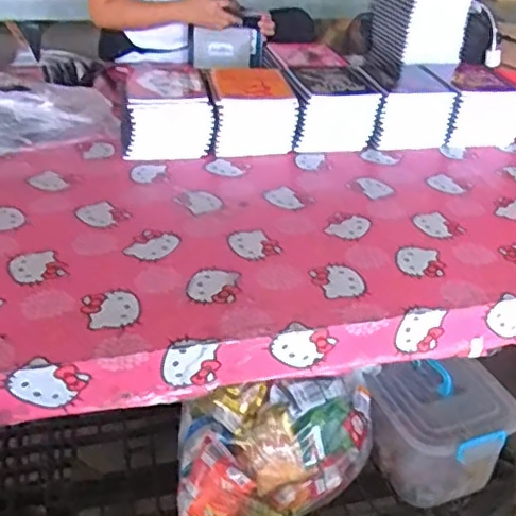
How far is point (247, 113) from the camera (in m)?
1.292
